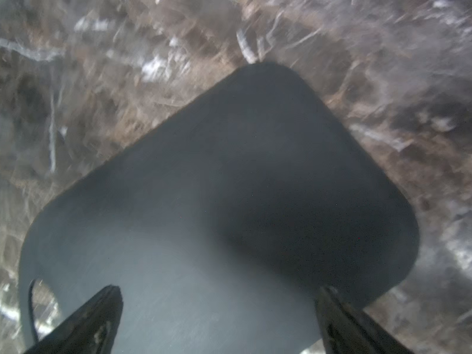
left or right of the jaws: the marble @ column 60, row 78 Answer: Left
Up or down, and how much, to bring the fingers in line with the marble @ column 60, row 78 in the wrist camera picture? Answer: Up: 85 millimeters
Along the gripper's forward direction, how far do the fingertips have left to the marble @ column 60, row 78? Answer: Approximately 170 millimeters
